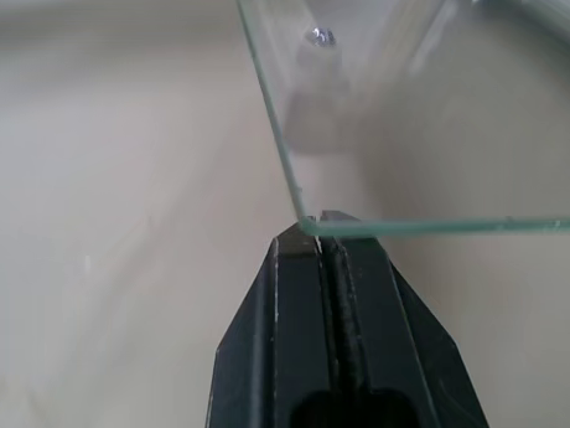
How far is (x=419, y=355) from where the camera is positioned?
6.1cm

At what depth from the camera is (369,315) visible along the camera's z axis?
0.211ft

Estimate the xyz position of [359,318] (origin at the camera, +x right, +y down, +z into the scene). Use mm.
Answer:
(10, 13, 64)

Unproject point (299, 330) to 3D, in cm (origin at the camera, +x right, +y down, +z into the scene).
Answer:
(0.2, 1.5, 6.2)

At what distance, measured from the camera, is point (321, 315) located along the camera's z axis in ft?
0.211

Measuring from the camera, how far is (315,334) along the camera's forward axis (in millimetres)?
62

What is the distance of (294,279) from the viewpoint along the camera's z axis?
0.228 ft

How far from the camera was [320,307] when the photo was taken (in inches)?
2.58

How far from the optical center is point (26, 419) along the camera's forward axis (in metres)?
0.129

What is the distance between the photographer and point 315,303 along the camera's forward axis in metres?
0.066

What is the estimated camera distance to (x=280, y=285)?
69 millimetres

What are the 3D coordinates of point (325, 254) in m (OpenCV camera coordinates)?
(0.006, 0.006, 0.077)
